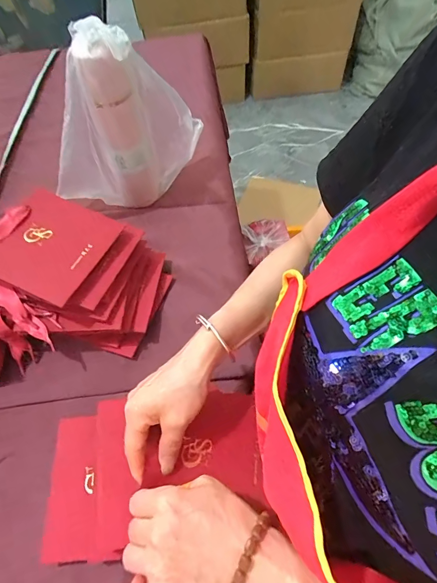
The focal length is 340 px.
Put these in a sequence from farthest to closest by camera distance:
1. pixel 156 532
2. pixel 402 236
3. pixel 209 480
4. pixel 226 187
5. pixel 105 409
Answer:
1. pixel 226 187
2. pixel 105 409
3. pixel 209 480
4. pixel 156 532
5. pixel 402 236

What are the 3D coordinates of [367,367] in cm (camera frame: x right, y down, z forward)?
(7.7, 3.9, 17.7)

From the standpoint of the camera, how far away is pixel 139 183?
612 millimetres

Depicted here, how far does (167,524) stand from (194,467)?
9.5 centimetres

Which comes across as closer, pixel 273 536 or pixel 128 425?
pixel 273 536

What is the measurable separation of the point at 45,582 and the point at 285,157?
2.151m

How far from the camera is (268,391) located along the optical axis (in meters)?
0.286

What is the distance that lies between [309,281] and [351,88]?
9.102ft

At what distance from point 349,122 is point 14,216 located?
2423mm

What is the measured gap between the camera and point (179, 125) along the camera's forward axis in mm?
570

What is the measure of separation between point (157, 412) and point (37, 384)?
0.252 meters

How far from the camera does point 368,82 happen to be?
2361 millimetres

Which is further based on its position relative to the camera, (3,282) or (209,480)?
(3,282)

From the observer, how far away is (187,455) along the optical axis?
1.103 ft

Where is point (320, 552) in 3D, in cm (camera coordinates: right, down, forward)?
(4.5, 11.3, 14.9)

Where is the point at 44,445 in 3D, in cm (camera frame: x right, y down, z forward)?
(-21.7, 19.2, 42.8)

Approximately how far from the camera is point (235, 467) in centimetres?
35.1

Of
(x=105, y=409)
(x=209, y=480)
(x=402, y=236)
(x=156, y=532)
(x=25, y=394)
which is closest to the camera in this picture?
(x=402, y=236)

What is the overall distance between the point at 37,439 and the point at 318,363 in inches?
15.68

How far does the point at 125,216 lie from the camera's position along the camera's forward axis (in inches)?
23.89

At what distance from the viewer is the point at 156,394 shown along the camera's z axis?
0.304 m

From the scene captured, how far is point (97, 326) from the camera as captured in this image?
0.434 meters

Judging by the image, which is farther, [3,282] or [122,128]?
[122,128]
